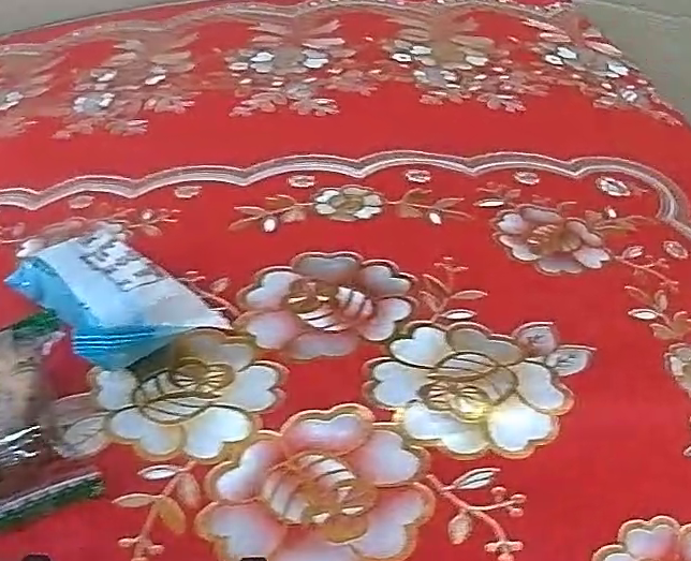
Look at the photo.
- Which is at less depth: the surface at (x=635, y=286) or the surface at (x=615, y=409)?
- the surface at (x=615, y=409)
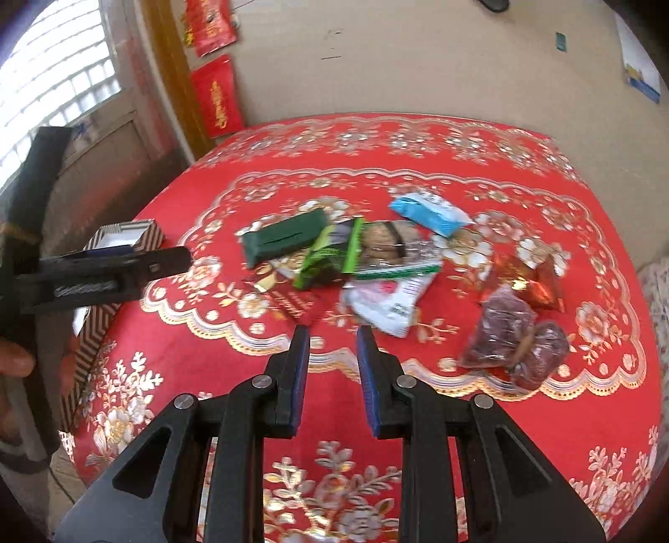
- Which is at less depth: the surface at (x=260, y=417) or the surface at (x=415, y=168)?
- the surface at (x=260, y=417)
